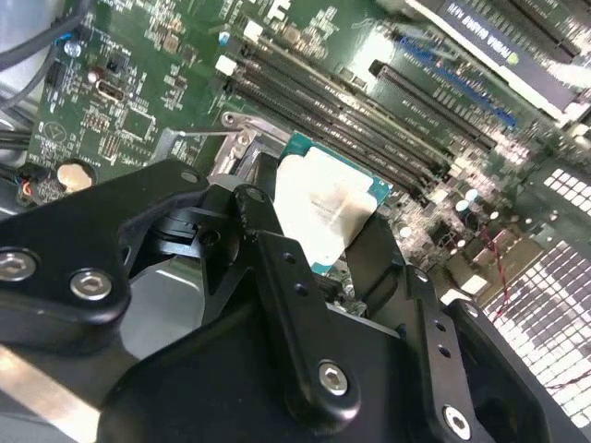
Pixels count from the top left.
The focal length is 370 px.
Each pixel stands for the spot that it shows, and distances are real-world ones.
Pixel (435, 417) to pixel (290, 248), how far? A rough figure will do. 5 cm
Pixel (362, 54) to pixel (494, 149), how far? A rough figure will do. 11 cm
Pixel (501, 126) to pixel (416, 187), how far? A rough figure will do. 6 cm
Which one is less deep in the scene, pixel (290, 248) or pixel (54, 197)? Pixel (290, 248)
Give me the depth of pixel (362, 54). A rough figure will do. 20 cm
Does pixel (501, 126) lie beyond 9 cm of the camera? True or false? True
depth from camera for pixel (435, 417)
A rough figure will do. 7 cm
